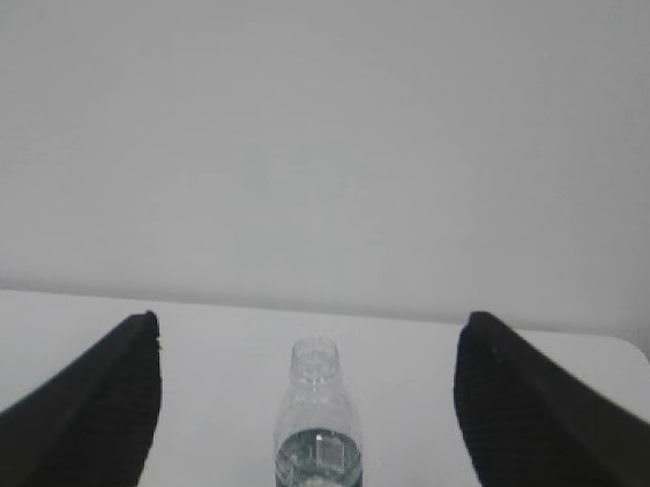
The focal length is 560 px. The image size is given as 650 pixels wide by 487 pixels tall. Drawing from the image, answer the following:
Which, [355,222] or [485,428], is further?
[355,222]

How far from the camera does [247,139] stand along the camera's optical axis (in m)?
0.553

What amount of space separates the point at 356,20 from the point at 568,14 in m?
0.175

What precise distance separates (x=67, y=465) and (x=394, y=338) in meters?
0.528

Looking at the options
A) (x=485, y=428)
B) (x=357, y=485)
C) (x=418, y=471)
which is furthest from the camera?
(x=418, y=471)

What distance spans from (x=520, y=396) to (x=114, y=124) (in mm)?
540

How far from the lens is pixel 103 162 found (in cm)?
58.2

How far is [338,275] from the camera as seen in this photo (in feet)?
2.064

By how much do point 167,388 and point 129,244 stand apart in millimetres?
185

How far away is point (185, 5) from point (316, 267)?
0.972ft

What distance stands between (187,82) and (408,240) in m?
0.273

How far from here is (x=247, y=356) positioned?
0.568m

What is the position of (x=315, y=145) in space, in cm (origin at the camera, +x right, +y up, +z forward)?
(-0.9, 9.6, 55.0)

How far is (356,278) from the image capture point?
62.9 centimetres

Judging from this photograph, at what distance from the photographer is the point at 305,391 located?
1.174ft

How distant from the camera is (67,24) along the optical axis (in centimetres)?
50.9

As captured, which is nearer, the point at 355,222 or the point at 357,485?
the point at 357,485

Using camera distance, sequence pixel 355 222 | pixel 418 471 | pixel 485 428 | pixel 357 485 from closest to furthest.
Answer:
pixel 485 428, pixel 357 485, pixel 418 471, pixel 355 222

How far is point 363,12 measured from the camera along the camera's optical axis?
48.1 cm

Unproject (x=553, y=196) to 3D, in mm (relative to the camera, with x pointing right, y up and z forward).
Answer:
(222, 46, 557)

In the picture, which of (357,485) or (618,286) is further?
(618,286)

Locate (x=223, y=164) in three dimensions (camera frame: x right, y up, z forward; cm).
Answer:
(-10.3, 8.0, 57.0)

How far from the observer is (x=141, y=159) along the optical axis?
0.576 meters
